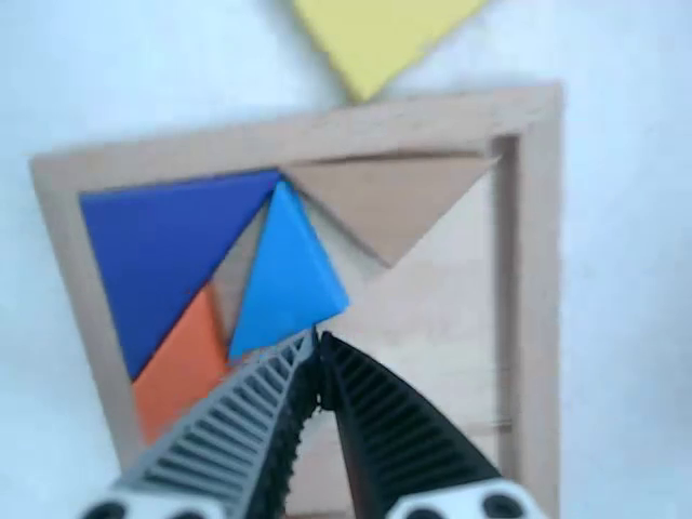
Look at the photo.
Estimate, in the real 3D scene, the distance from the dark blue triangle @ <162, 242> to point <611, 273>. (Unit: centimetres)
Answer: About 10.7 cm.
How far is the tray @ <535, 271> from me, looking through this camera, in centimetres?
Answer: About 11.4 cm.
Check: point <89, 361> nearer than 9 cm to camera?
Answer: No.
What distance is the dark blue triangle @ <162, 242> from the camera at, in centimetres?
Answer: About 11.2 cm.
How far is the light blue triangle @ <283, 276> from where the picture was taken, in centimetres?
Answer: About 11.5 cm.
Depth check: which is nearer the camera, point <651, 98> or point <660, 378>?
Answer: Point <651, 98>.
